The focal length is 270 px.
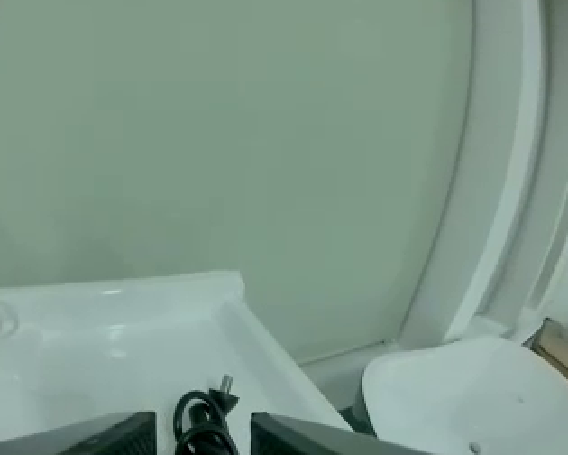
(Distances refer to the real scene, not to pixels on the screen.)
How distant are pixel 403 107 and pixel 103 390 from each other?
0.802 meters

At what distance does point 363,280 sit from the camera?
0.762 m

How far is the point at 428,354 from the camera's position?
29.01 inches

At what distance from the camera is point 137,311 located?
286 mm

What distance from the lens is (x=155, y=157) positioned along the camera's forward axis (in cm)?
39.5

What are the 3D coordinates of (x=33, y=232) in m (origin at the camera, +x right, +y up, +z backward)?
(-0.374, 0.010, -0.306)

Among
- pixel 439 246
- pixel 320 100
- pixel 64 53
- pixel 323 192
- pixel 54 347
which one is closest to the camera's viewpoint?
pixel 54 347

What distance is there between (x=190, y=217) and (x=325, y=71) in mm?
382

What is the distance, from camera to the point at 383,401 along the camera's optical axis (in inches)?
19.07

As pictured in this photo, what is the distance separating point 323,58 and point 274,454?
60.1 cm

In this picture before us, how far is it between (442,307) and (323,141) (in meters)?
0.716

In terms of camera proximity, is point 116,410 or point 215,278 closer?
point 116,410

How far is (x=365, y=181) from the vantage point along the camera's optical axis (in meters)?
0.658

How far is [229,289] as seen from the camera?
36.4 cm

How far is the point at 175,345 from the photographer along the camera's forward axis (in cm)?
26.9

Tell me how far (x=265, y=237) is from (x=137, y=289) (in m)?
0.292

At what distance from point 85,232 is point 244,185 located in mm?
283

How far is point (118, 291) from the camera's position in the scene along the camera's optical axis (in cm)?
28.3

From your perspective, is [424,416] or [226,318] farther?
[424,416]

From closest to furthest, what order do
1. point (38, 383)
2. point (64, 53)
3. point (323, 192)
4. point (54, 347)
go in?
point (38, 383)
point (54, 347)
point (64, 53)
point (323, 192)

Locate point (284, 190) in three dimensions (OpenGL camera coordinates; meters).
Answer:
(0.001, 0.072, -0.541)

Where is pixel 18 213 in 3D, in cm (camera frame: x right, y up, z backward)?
(-38.5, 4.0, -28.9)

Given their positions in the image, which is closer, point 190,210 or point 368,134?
point 190,210
